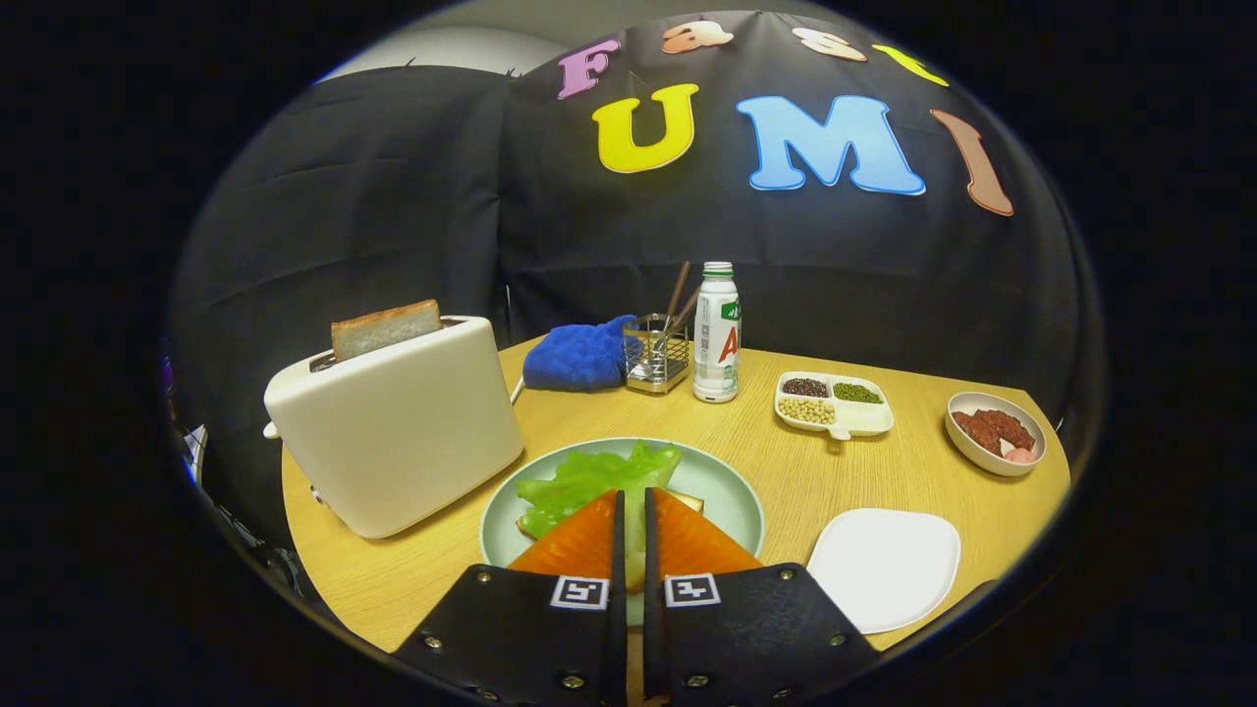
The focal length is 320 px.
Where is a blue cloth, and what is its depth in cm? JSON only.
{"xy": [579, 355], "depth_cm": 47.2}
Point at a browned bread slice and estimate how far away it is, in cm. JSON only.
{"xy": [385, 328], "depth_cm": 21.4}
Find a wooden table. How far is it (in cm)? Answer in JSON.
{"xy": [884, 471], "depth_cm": 23.9}
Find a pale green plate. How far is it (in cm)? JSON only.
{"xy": [732, 491], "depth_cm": 22.9}
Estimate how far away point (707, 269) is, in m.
0.379
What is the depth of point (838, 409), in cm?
34.2
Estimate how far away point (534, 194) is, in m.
0.808
